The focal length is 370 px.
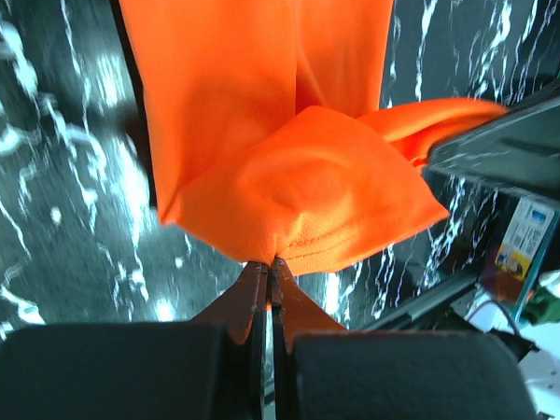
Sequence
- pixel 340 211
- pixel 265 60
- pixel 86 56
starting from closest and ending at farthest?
1. pixel 340 211
2. pixel 86 56
3. pixel 265 60

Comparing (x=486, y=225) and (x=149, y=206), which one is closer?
(x=149, y=206)

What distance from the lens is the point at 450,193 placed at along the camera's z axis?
459 mm

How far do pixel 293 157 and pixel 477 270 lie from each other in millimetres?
562

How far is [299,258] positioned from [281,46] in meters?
0.147

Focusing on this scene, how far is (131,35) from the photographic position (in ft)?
0.618

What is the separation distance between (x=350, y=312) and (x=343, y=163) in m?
0.312

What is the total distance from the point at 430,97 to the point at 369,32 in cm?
12.5

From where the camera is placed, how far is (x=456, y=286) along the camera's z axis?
59.4 cm

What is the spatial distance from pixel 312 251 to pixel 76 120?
146mm

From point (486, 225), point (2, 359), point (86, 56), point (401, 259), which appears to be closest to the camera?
point (2, 359)

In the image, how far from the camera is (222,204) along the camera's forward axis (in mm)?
176

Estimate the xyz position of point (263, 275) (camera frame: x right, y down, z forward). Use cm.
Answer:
(-0.5, 2.2, 12.2)

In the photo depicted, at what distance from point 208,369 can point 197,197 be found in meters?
0.177

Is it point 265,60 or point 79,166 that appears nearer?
point 79,166

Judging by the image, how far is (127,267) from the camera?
24.9 centimetres

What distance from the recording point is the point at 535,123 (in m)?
0.181

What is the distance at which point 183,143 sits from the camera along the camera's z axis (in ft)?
0.736

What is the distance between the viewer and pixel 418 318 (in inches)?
21.98

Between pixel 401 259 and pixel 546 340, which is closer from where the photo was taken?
pixel 401 259

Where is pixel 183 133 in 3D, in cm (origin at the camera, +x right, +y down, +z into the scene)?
(-5.9, -4.7, 22.3)

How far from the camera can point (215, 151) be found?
0.774 ft

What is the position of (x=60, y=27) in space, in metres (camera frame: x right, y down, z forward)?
(-0.107, -0.089, 0.175)
